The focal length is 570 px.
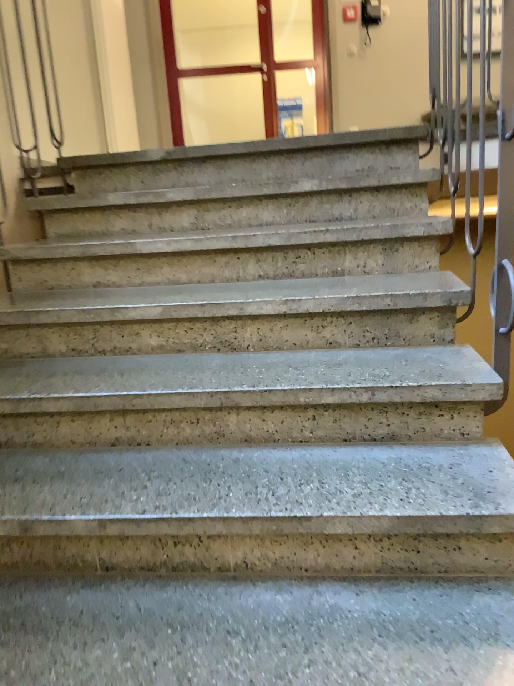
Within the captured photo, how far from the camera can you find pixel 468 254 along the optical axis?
65.6 inches

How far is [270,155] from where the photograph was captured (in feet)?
7.99

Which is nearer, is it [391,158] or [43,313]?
[43,313]

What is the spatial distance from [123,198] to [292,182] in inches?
27.4

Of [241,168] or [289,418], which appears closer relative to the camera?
[289,418]

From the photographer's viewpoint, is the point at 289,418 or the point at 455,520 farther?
the point at 289,418

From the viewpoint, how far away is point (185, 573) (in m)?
1.26

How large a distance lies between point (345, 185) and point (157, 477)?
1.32 meters

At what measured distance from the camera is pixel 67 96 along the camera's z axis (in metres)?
4.19

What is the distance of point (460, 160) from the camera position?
5.18ft

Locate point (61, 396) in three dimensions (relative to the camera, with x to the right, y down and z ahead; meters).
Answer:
(-0.51, 0.16, 1.50)

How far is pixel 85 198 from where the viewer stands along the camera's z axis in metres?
2.39

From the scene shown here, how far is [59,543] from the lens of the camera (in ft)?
4.25

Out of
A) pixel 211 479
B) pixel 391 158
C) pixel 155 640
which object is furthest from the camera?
pixel 391 158

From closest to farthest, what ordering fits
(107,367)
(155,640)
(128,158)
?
(155,640) → (107,367) → (128,158)

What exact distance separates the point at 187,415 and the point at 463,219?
0.95 metres

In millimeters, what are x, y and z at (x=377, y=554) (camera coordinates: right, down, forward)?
(258, 465, 1211)

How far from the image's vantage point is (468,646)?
3.32 feet

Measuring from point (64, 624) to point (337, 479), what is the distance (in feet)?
2.07

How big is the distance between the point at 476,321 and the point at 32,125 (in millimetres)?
2586

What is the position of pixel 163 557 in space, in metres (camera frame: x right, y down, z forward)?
(-0.21, 0.49, 1.27)

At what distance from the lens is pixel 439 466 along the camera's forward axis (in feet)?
4.25

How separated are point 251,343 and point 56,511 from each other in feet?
2.39
